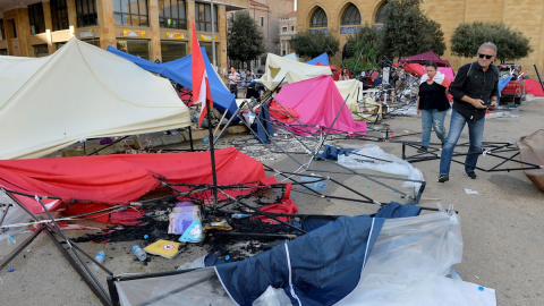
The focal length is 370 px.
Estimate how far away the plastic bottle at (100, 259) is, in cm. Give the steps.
Opposite edges: (99, 251), (98, 269)
Actual size ≈ 17.4 cm
Apparent size = sqrt((99 - 98)^2 + (269 - 251)^2) = 18 px
Distance = focal length * actual size / apparent size = 370 * 17.4 / 18 = 357.7 cm
